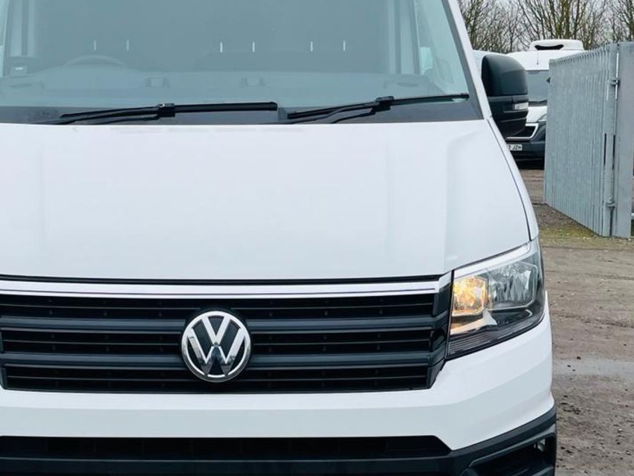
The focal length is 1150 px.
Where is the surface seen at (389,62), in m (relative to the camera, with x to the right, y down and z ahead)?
(0.25, -0.61, 4.03)

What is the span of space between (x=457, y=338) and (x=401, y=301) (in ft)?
0.63

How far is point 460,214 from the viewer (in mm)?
3192

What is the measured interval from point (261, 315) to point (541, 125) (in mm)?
18428

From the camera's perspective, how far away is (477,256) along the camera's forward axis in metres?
3.14

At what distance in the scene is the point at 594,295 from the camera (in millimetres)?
9164

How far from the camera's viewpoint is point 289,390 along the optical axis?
293 centimetres

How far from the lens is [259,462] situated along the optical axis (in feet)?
9.46

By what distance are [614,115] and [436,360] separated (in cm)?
1001

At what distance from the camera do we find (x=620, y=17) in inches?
1033

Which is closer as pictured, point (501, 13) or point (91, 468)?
point (91, 468)

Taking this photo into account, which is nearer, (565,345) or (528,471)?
(528,471)

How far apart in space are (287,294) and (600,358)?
4455 millimetres

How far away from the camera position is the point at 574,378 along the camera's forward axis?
6462 mm

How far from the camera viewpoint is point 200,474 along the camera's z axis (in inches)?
113

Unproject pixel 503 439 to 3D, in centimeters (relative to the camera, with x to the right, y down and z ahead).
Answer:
(48, 52, 307)

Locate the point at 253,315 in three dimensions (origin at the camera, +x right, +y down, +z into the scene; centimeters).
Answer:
(-16, 20, 294)

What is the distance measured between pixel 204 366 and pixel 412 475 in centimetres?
59

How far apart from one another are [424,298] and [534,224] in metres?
0.57

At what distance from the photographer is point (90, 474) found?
9.32 ft

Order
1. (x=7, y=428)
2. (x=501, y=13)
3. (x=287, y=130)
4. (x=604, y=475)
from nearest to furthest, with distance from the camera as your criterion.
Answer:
1. (x=7, y=428)
2. (x=287, y=130)
3. (x=604, y=475)
4. (x=501, y=13)

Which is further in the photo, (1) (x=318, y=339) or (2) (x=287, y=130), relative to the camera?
(2) (x=287, y=130)

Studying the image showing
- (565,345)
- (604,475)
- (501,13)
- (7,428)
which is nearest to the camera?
(7,428)
